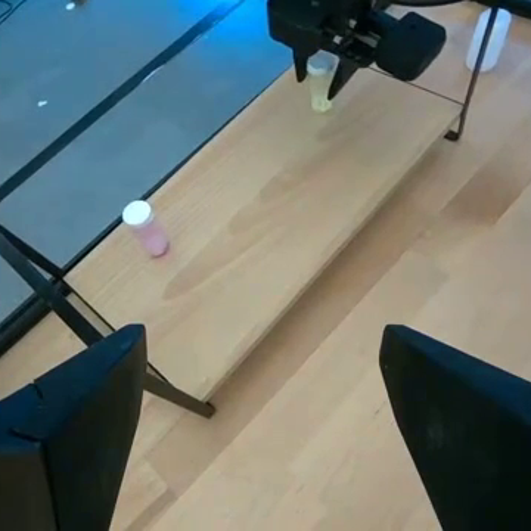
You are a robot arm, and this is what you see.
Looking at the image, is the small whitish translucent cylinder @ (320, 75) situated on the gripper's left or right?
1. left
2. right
2
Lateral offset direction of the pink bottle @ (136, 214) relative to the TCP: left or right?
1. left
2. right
1
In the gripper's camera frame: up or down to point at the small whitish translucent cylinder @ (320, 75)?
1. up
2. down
1
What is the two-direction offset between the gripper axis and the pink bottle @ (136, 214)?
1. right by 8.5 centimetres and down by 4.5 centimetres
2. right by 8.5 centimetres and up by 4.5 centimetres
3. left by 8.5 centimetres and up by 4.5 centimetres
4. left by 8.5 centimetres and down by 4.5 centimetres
4
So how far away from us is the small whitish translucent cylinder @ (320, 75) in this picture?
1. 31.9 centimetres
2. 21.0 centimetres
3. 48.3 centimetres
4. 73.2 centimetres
3
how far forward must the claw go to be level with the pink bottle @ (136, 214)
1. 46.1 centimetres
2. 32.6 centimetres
2
